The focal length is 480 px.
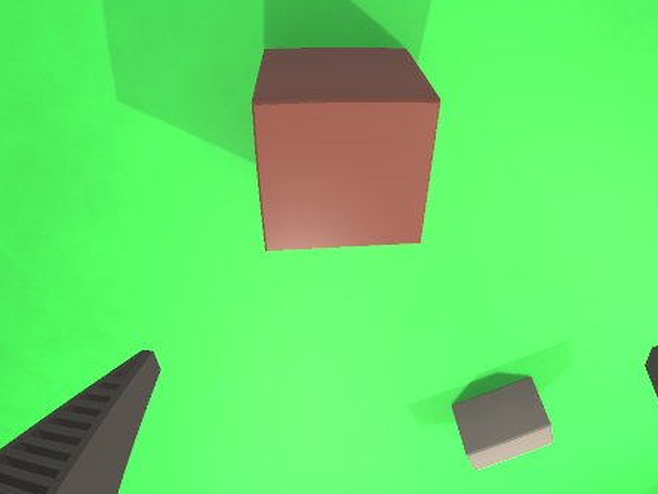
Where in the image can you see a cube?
(343,147)

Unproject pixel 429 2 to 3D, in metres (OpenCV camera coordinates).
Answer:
(0.037, -0.097, 0.171)

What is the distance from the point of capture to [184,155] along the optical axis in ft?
0.69

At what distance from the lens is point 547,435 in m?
0.32

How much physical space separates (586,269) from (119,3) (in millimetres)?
292

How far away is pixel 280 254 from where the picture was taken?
250mm

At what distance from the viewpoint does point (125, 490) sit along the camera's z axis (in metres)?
0.44

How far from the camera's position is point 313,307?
0.908ft

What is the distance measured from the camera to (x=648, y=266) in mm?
279

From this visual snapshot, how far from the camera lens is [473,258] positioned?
261mm

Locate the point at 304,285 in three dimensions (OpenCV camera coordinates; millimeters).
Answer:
(-14, 21, 265)

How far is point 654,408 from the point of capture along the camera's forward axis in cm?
43.4

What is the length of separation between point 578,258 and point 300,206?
195mm

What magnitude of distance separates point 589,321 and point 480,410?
108mm

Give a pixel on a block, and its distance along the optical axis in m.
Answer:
(503, 423), 0.330 m

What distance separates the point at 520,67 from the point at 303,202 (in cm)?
11.5
